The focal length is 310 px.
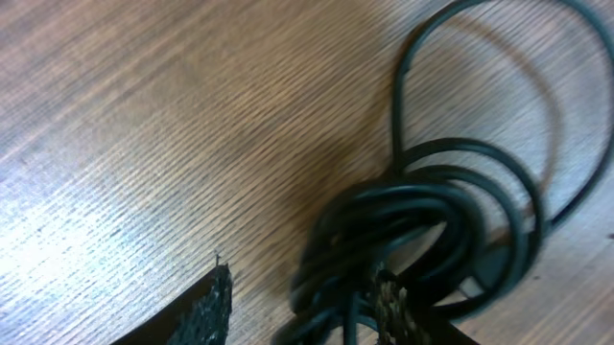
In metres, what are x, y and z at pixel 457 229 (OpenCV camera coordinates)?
(0.063, 0.024, 0.131)

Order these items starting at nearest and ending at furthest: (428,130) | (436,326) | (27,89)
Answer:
(436,326) < (27,89) < (428,130)

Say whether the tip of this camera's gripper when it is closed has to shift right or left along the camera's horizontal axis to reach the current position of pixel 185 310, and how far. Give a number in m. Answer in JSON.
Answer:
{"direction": "left", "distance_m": 0.025}

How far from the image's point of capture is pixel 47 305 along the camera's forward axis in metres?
0.128

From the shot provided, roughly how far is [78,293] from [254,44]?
0.431 feet

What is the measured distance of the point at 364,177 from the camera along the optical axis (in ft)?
0.498

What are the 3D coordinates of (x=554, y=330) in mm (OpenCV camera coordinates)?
(146, 93, 182)

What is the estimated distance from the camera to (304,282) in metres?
0.128

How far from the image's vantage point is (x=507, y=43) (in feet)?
0.534

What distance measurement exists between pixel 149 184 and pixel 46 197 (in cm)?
4.0

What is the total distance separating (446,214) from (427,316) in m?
0.074

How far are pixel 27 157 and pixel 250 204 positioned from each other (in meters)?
0.091

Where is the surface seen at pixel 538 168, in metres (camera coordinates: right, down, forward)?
(0.129, -0.003, 0.172)

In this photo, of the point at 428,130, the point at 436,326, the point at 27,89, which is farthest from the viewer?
the point at 428,130

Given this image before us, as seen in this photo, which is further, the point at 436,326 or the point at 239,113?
the point at 239,113

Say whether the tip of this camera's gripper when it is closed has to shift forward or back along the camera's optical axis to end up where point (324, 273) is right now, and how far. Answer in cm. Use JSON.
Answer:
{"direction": "forward", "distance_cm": 3.0}

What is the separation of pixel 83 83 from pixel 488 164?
0.195 m

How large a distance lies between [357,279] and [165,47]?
125 millimetres

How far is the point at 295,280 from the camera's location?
13.4 cm

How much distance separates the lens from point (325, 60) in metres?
0.145

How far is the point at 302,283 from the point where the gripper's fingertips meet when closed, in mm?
36

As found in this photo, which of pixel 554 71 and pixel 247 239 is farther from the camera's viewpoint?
pixel 554 71

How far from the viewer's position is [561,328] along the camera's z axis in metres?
0.183

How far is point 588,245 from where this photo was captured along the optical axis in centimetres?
18.3

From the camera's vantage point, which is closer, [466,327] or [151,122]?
[151,122]

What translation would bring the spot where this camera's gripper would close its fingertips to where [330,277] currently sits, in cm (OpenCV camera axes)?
(1.0, 0.8, 2.9)

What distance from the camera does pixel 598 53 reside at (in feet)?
0.573
